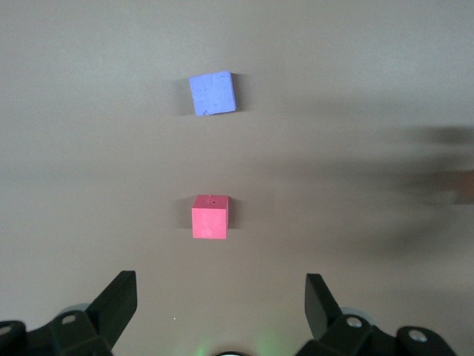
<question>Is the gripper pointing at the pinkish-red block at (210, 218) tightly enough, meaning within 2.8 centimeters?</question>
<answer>no</answer>
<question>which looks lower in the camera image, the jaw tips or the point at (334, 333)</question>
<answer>In the camera image, the point at (334, 333) appears lower than the jaw tips.</answer>
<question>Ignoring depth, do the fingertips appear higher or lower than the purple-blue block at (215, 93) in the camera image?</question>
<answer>The fingertips are lower in the camera image.</answer>
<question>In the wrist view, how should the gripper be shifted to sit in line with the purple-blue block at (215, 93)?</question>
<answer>Go 2.7 centimeters to the left and 17.0 centimeters up.</answer>
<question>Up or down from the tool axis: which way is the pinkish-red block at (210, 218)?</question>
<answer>In the gripper's own frame, pointing straight at the pinkish-red block at (210, 218) requires the gripper to move down.</answer>
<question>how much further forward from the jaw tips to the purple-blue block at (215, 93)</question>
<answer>Still 28.5 centimeters.</answer>
